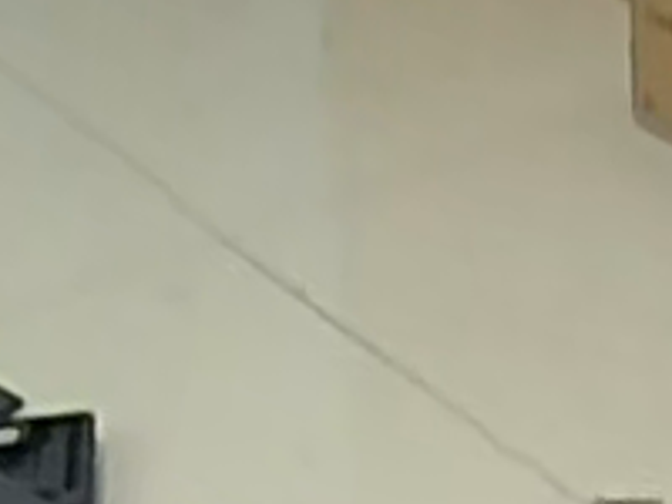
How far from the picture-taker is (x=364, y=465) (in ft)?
5.668

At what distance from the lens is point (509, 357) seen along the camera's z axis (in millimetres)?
1752

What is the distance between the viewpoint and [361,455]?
1733 mm

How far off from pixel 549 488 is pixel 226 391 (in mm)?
418

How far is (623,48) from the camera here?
220.5 cm

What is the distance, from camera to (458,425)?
1.705 m

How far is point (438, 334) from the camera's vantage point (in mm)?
1764

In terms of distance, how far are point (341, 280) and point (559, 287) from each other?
0.708 feet

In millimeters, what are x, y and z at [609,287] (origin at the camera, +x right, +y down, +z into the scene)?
(261, 33, 1821)

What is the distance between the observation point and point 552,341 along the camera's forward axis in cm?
175.8

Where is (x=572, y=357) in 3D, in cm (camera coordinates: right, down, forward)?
(21.3, 9.5, 172.1)

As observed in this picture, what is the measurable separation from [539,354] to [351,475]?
0.203 meters

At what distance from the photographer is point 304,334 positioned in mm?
1877

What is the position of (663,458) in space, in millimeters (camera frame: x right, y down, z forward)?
(273, 173, 1587)

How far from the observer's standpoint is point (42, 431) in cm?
165.4

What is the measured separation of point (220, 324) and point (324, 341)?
166 mm
